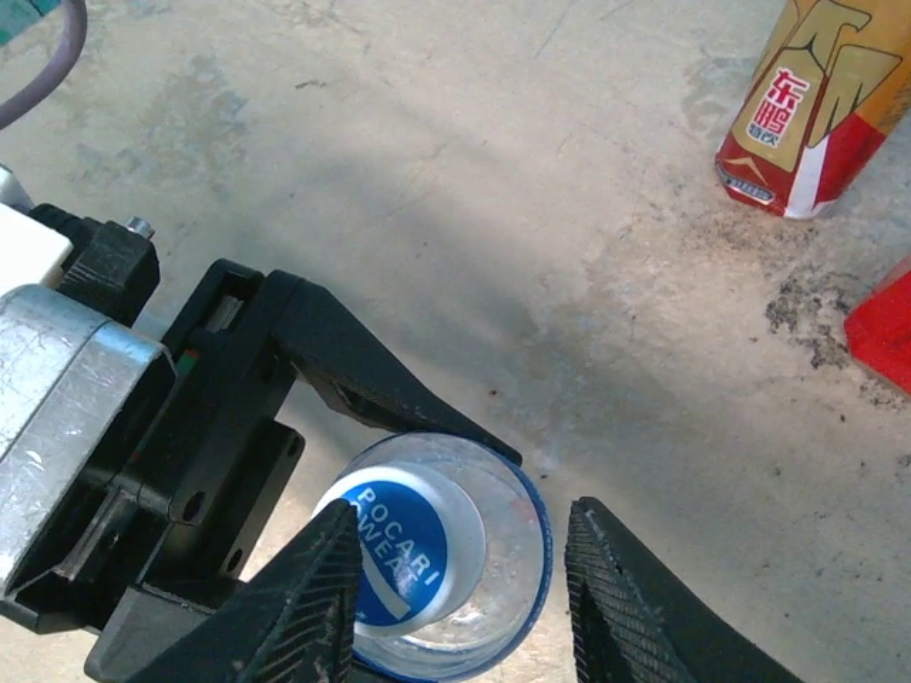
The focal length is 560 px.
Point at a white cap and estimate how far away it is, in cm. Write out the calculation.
Pixel: (419, 522)
Endpoints: (379, 465), (435, 621)
Span in pixels = √((435 − 379)² + (621 − 465)²) = 166 px
Physical span ≈ 2.8 cm
Distance from the camera = focal length × physical span ÷ span in pixels = 560 × 2.8 ÷ 166 = 9.4 cm
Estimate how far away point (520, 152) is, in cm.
33.9
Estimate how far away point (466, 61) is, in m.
0.378
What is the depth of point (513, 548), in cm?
12.6
